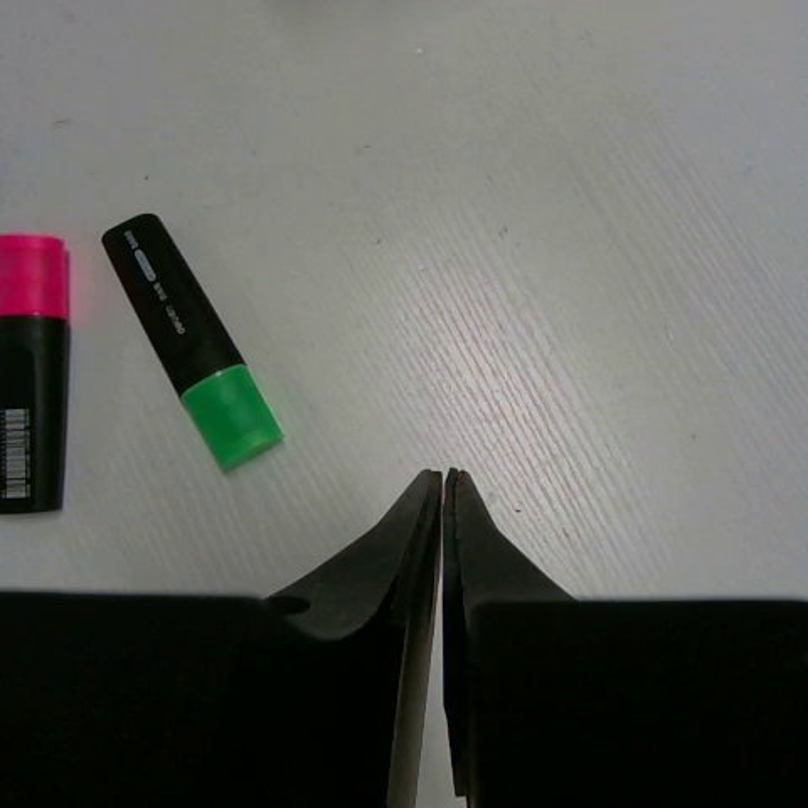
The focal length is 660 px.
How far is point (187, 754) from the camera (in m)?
0.030
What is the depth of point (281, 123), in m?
0.278
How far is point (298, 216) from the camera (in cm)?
27.2
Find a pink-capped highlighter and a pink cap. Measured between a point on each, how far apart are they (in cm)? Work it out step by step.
Pink-capped highlighter: at (27, 335), depth ~ 24.1 cm
Pink cap: at (27, 265), depth ~ 24.4 cm
Difference in the image plane ~ 2.7 cm
Depth difference = 24.4 - 24.1 = 0.3 cm
Straight-line distance = sqrt(difference in the image plane**2 + depth difference**2) = sqrt(2.7**2 + 0.3**2) = 2.7 cm
